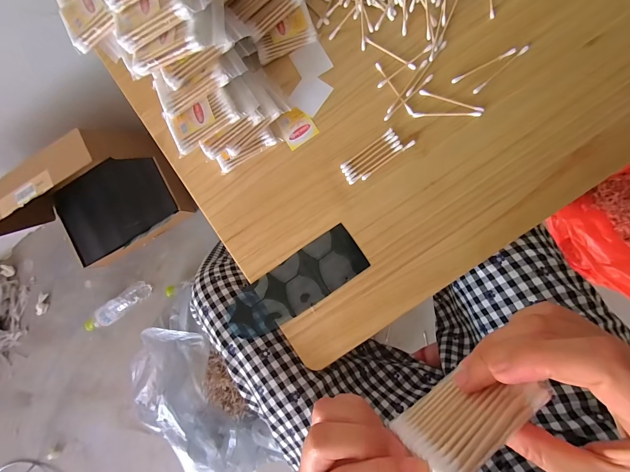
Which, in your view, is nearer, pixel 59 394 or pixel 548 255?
pixel 548 255

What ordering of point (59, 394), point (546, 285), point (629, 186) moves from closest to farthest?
point (546, 285) < point (629, 186) < point (59, 394)

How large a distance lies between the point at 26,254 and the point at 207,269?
0.97m

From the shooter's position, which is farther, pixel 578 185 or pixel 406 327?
pixel 406 327

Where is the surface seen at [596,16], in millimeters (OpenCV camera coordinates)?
(300, -234, 318)

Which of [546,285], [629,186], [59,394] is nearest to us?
[546,285]

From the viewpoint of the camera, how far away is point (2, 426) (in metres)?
1.01

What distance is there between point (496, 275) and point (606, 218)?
699mm

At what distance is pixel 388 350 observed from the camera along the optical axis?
418 mm

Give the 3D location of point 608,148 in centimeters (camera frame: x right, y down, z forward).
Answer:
(30.9, -9.3, 31.5)

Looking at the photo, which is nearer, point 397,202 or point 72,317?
point 397,202

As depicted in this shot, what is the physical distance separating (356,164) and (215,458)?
0.79 meters

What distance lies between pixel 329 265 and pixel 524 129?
0.852 ft

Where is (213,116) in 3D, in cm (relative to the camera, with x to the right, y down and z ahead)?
(-10.1, -11.9, 29.7)

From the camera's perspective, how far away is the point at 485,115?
0.33 m

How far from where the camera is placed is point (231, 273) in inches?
15.22

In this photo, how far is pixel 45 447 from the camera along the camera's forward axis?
3.216 ft

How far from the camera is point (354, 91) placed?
0.35 meters

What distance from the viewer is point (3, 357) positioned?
0.97 metres

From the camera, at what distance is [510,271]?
0.32m

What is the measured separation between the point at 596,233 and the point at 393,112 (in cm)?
68.8

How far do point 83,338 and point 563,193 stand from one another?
126.8cm

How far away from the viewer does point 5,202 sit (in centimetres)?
61.7
